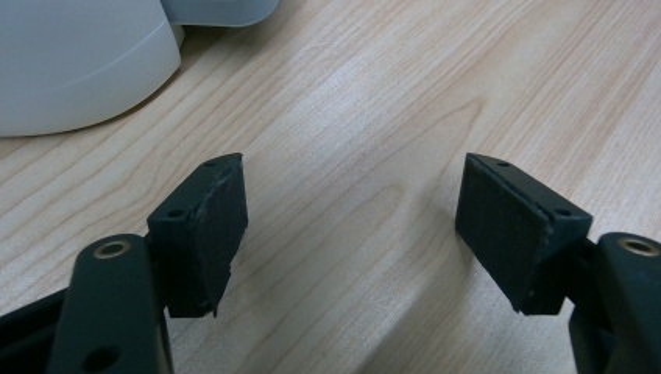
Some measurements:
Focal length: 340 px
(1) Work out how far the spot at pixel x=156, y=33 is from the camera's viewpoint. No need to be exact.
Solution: 4 inches
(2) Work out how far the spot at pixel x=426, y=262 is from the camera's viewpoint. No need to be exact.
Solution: 4 inches
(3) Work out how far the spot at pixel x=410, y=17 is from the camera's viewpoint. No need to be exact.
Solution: 6 inches
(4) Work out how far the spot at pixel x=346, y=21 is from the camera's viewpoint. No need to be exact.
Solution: 6 inches
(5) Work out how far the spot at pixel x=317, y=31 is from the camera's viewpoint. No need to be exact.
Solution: 6 inches
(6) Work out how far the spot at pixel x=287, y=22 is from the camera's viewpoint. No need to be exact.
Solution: 6 inches
